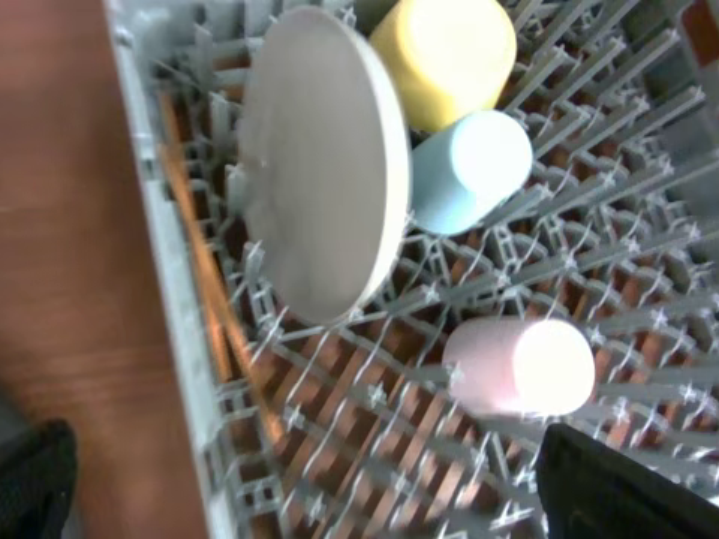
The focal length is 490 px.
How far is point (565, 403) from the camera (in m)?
0.299
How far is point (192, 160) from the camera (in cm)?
39.6
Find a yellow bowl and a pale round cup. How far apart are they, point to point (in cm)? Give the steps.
Yellow bowl: at (444, 39), depth ≈ 36.2 cm
Pale round cup: at (520, 361), depth ≈ 30.3 cm
Offset in the image plane ≈ 23.1 cm
Depth offset = 36.2 − 30.3 = 5.9 cm
Total distance = √(offset in the image plane² + depth offset²) = √(23.1² + 5.9²) = 23.8 cm
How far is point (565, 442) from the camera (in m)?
0.086
